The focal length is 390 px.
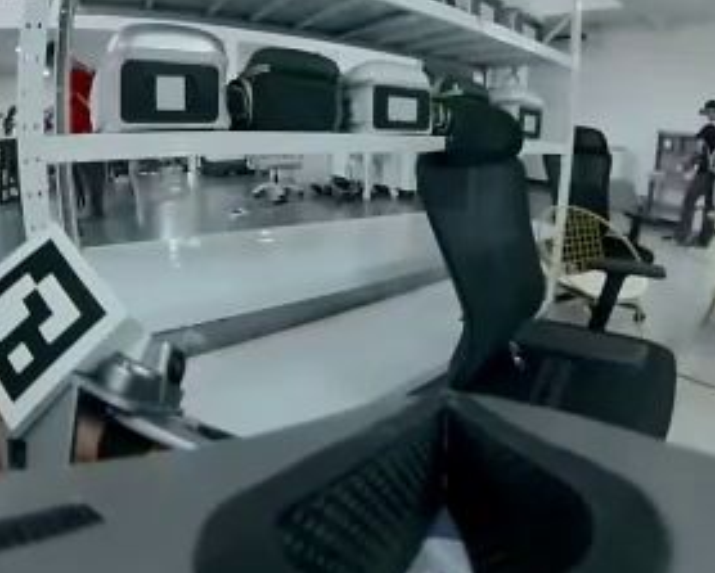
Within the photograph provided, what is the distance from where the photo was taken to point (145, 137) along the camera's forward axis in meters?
0.694

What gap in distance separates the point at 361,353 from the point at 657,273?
1.122 m

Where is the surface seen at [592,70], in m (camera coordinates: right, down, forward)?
(3.070, -2.813, 3.981)

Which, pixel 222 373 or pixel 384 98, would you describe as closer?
pixel 384 98

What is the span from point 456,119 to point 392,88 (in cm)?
36.3

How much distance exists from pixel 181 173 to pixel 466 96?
5324 mm

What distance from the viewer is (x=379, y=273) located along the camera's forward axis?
117.5 centimetres

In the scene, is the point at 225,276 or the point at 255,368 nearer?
the point at 225,276

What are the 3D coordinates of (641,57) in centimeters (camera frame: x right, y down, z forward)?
(348.7, -277.2, 342.8)

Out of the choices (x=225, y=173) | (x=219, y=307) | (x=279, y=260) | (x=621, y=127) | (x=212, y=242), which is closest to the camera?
(x=219, y=307)

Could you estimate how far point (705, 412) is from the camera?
1.217 metres

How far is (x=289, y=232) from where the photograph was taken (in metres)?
1.440

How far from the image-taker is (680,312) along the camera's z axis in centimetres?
195.9

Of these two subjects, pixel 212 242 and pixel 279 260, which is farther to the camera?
pixel 212 242

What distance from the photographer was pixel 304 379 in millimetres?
1467

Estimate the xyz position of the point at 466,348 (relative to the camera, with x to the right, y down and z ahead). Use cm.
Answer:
(27.1, 16.3, 97.6)

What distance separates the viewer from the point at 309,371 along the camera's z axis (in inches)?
59.44

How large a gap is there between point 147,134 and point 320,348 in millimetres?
1122

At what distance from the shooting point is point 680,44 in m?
3.001

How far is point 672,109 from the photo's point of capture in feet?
11.082

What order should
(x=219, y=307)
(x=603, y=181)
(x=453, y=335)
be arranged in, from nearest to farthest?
(x=219, y=307) → (x=453, y=335) → (x=603, y=181)

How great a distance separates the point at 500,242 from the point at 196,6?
119.3cm

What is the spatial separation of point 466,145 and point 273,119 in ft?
1.714
